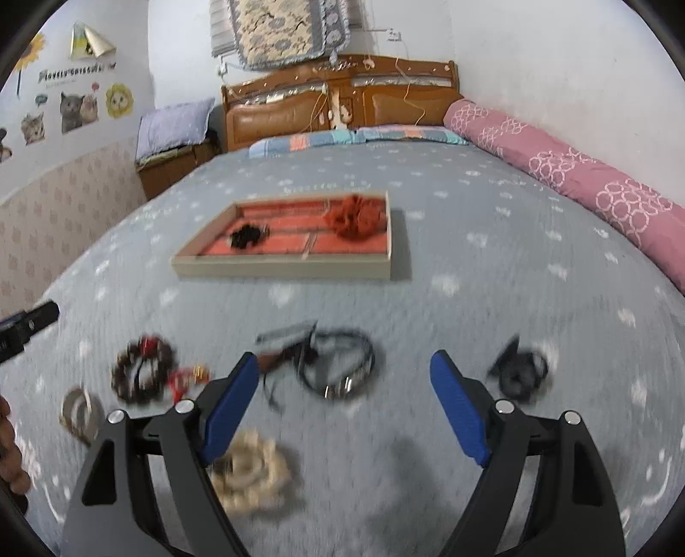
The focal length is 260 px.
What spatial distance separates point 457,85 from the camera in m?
1.464

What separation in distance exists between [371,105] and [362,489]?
6.435ft

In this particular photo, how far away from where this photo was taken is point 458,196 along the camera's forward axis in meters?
0.544

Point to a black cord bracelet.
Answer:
[338,364]

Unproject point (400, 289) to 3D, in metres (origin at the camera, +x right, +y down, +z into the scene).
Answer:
(0.067, 0.010, 0.306)

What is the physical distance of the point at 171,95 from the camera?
147.3 cm

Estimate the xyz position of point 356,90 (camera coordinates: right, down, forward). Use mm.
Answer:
(98, -1349, 1514)

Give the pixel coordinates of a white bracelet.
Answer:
(79,414)

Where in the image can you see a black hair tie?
(520, 371)

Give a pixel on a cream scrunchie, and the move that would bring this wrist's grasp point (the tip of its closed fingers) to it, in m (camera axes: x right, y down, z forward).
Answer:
[253,471], offset (-0.065, 0.099, 0.014)

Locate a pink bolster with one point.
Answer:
(557, 167)

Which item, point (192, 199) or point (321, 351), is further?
point (192, 199)

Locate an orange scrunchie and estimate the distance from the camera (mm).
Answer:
(358, 218), 399 mm

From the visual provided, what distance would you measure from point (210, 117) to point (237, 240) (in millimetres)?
1904

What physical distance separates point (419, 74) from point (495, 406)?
2.163 metres

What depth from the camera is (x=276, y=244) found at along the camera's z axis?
417mm

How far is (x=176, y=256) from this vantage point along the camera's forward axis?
0.362 meters

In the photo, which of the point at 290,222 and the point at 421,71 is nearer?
the point at 290,222

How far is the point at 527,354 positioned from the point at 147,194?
2362 millimetres

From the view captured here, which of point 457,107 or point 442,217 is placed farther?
point 457,107

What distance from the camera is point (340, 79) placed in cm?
150.3

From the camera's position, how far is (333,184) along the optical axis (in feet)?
2.248

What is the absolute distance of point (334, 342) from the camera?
0.822ft
